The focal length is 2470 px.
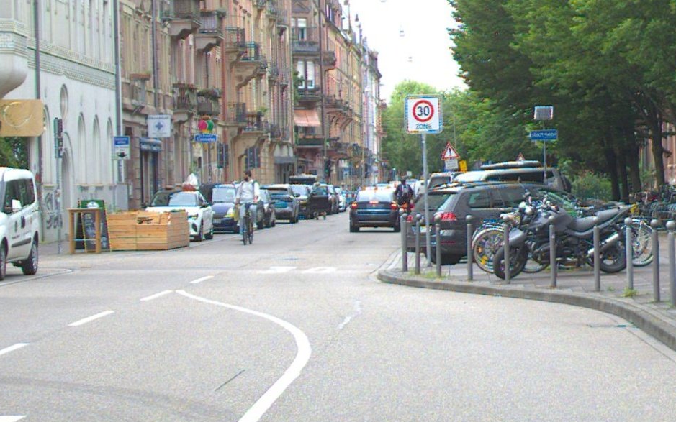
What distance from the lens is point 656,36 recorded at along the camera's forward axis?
5048cm

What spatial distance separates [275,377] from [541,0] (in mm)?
47179

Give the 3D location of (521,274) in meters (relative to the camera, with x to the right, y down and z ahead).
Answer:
(2.63, 0.90, 35.28)

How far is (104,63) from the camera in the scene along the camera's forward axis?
74.1 m

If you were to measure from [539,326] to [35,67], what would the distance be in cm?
3437

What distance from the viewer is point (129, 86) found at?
78.9m

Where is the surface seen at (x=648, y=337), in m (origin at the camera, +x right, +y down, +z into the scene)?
(3.01, 1.23, 23.84)

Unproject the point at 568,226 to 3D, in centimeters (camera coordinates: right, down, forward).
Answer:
(330, 22, 3526)

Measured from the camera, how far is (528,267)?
34.3 meters

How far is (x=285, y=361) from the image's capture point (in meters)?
21.0

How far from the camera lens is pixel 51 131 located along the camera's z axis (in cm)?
6484

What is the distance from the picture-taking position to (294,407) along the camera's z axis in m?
16.4

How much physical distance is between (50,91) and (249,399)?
48222mm

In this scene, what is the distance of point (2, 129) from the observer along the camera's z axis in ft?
192

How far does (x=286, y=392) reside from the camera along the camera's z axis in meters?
17.6
